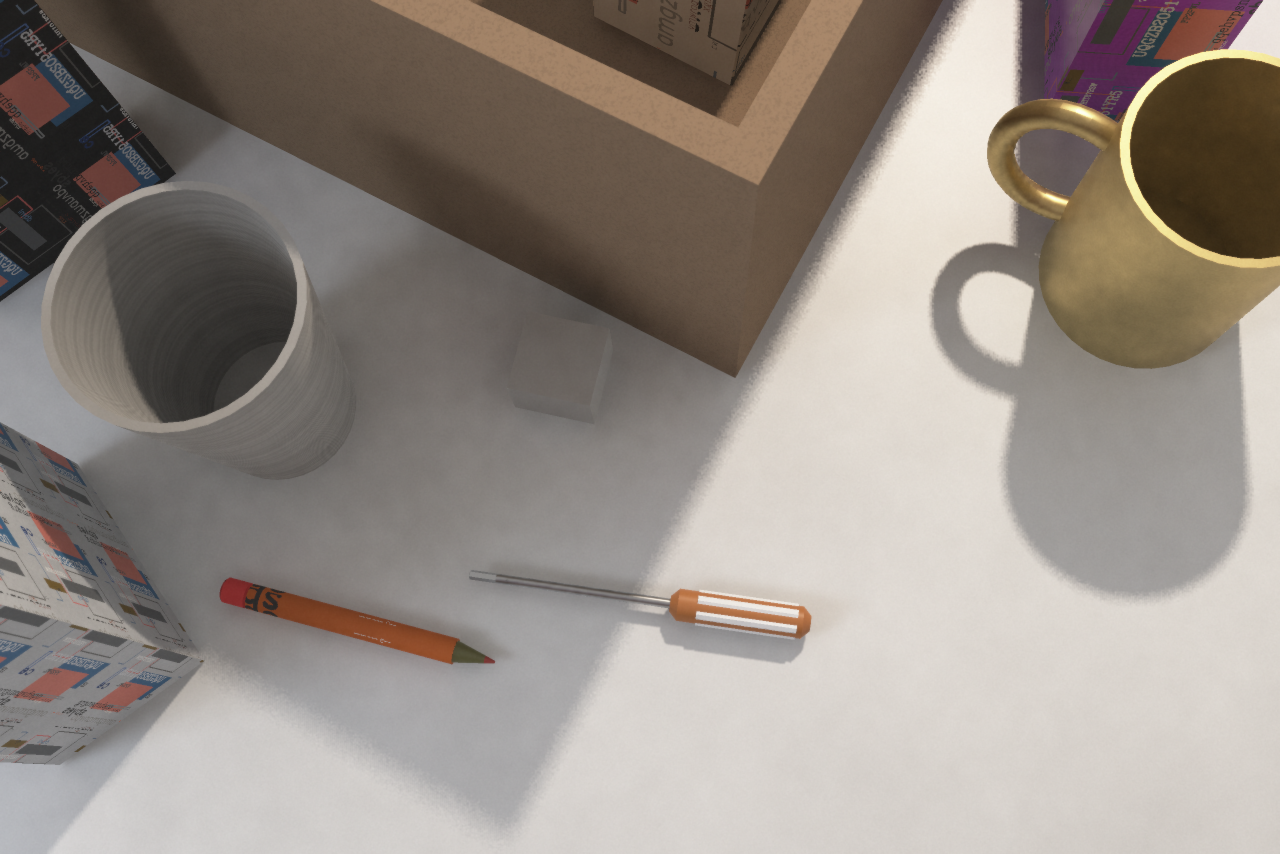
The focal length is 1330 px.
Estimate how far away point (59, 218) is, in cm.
51.9
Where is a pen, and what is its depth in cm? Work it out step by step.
Position in the image: (349, 622)
Opposite edges: (221, 588), (494, 661)
Size in pixels = √((494 − 221)² + (661 − 588)²) = 283 px
Actual size ≈ 10.5 cm
Distance = focal length × actual size / size in pixels = 1330 × 10.5 / 283 = 49.3 cm
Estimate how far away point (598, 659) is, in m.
0.49
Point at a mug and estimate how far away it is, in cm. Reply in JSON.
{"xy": [1187, 181], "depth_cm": 51.2}
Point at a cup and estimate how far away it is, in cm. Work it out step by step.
Position in the image: (199, 331)
Opposite edges: (55, 263), (347, 370)
Size in pixels = √((347 − 55)² + (370 − 263)²) = 311 px
Actual size ≈ 10.5 cm
Distance = focal length × actual size / size in pixels = 1330 × 10.5 / 311 = 44.9 cm
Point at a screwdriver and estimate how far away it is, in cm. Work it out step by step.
Position in the image: (690, 606)
Opposite edges: (469, 574), (810, 623)
Size in pixels = √((810 − 469)² + (623 − 574)²) = 345 px
Actual size ≈ 12.6 cm
Distance = focal length × actual size / size in pixels = 1330 × 12.6 / 345 = 48.6 cm
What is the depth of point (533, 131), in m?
0.40
